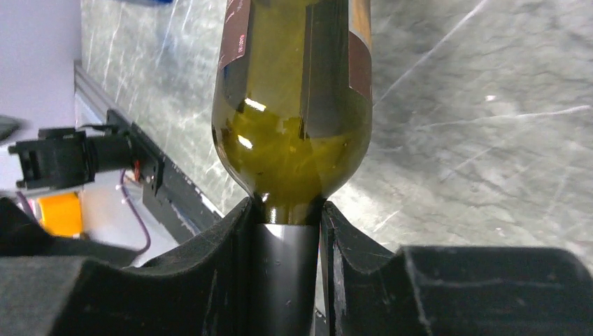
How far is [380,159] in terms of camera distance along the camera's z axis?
0.798ft

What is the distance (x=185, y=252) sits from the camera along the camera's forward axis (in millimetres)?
80

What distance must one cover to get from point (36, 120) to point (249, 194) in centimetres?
77.6

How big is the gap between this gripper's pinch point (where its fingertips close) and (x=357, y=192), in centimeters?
12.5

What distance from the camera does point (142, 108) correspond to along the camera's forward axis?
0.49m

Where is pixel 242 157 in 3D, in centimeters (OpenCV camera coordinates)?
(-2.3, -0.4, 11.9)

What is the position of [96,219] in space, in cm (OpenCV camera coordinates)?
(-50.6, 13.0, 74.2)

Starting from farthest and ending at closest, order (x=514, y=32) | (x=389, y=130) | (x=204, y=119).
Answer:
(x=204, y=119), (x=389, y=130), (x=514, y=32)

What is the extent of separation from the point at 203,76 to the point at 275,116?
0.30 m

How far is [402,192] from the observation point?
0.24 metres

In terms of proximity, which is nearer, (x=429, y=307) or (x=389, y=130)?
(x=429, y=307)

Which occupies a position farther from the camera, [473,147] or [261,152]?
[473,147]

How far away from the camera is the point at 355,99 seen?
11.9 cm

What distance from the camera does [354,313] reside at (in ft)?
0.20

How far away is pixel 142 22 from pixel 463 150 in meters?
0.47

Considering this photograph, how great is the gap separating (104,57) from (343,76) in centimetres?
60.2

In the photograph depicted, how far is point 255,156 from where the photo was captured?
0.12m

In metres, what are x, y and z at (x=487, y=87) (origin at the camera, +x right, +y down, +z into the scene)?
(0.117, -0.050, 0.189)

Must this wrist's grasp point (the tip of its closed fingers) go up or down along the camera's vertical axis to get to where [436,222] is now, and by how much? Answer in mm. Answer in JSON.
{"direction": "down", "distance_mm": 23}

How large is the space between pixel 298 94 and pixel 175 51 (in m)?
0.36

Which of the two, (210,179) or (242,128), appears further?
(210,179)

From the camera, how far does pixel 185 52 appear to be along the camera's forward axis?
38.8 cm

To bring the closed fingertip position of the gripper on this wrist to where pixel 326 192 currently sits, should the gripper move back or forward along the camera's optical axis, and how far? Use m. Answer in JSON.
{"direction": "back", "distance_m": 0.024}

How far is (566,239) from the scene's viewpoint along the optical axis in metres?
0.18

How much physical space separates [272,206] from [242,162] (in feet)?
0.07

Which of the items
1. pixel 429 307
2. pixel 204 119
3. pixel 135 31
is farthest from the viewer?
pixel 135 31

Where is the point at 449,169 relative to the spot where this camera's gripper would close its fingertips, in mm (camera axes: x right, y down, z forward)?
(110, -16, 62)
